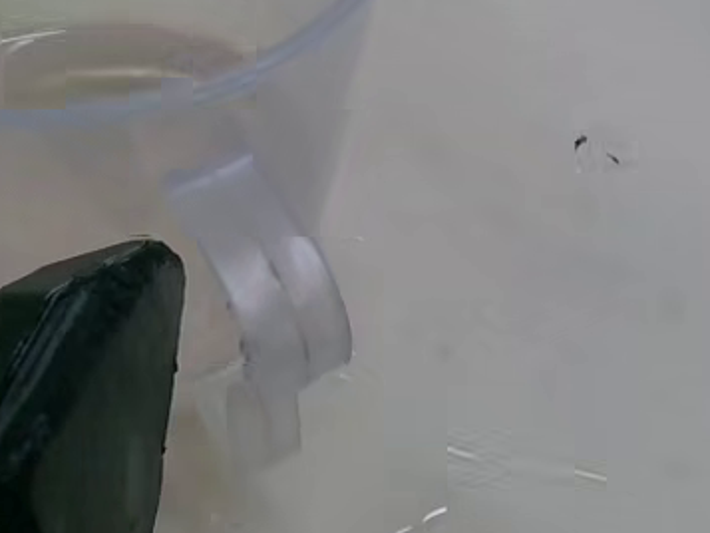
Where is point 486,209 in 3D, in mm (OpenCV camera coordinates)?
(33, -14, 195)

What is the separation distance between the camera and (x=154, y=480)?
0.09 meters

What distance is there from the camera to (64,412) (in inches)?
2.55

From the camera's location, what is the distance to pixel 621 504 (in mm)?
160

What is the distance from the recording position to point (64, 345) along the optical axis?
67mm

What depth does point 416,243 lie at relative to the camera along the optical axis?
0.613ft

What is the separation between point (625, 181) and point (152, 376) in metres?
0.15

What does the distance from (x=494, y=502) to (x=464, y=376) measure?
0.03 metres

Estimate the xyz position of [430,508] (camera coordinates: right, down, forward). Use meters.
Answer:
(0.015, 0.048, 0.160)

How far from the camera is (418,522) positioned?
15.8 centimetres

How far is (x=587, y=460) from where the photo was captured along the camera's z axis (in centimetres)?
16.5

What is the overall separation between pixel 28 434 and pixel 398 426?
0.370 ft

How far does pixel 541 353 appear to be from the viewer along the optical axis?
177 mm

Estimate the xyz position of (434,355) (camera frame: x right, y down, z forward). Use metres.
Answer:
(0.018, 0.019, 0.174)

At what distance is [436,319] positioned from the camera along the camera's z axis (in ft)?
0.59

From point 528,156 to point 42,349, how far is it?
161 mm
